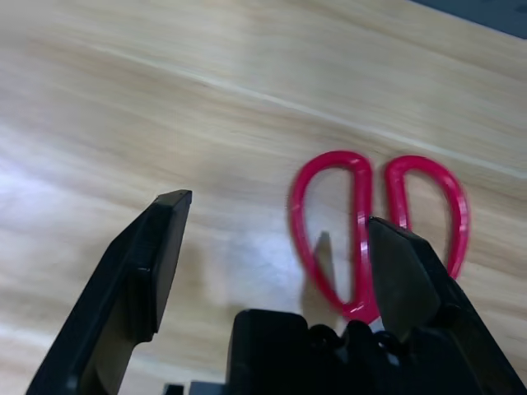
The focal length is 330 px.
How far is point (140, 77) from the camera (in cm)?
17.5
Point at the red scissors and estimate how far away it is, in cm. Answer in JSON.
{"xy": [361, 309], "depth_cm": 14.5}
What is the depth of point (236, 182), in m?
0.162
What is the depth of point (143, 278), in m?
0.079
